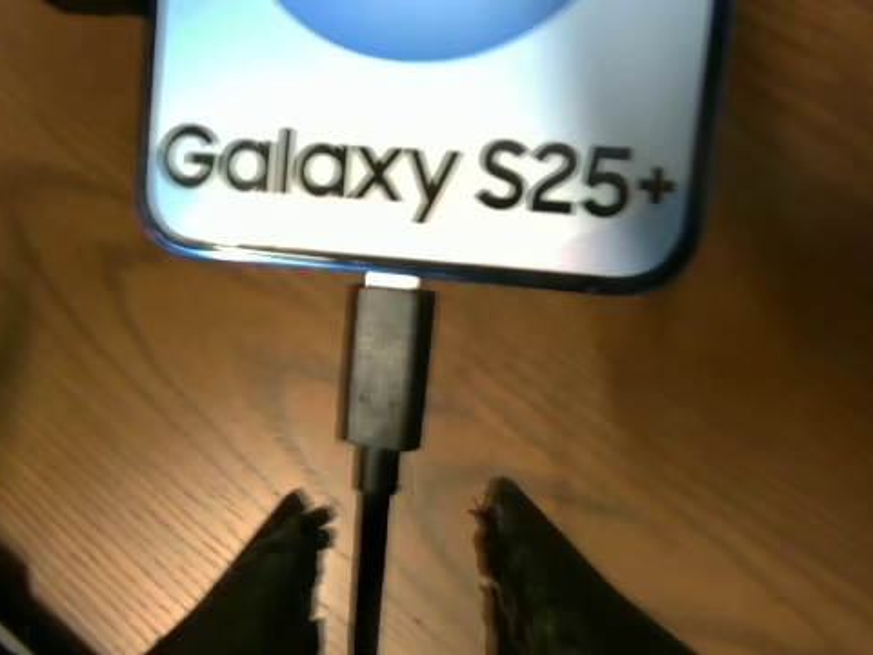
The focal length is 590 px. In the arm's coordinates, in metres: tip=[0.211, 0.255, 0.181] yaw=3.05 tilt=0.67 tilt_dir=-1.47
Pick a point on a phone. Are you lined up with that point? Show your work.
Phone: at (462, 139)
Going straight down, the gripper lands at: (442, 491)
Error right in the image ~ 0.015 m
Error up in the image ~ 0.053 m
Image right, in the arm's axes = (cos(yaw), sin(yaw)) = (cos(3.05), sin(3.05)) = (-0.996, 0.091)
Image up, in the arm's axes = (-sin(yaw), cos(yaw)) = (-0.091, -0.996)
Move = error right * image right + error up * image up = 0.015 * (-0.996, 0.091) + 0.053 * (-0.091, -0.996) = (-0.020, -0.051) m
New position = tip + move = (0.211, 0.255) + (-0.020, -0.051) = (0.191, 0.204) m
Length of the move = sqrt((-0.020)**2 + (-0.051)**2) = 0.055 m
Lined up (within 0.02 m)? 0.055 >= 0.02, so no
